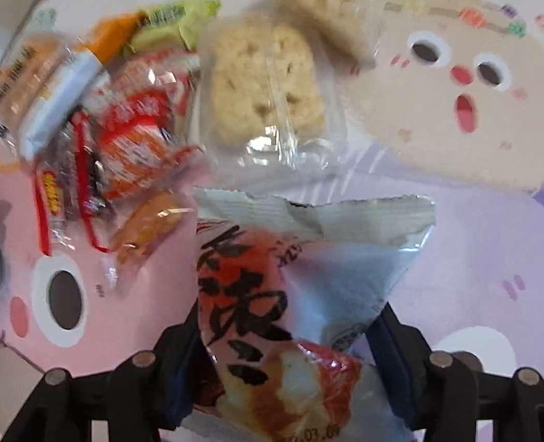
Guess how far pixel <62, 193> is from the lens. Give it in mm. 169 mm
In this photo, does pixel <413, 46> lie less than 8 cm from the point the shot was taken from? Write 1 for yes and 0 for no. 0
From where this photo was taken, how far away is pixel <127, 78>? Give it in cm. 16.1 cm
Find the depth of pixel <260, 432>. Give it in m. 0.075 m
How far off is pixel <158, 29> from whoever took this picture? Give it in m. 0.179 m
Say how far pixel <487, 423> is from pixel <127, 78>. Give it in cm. 29.2 cm
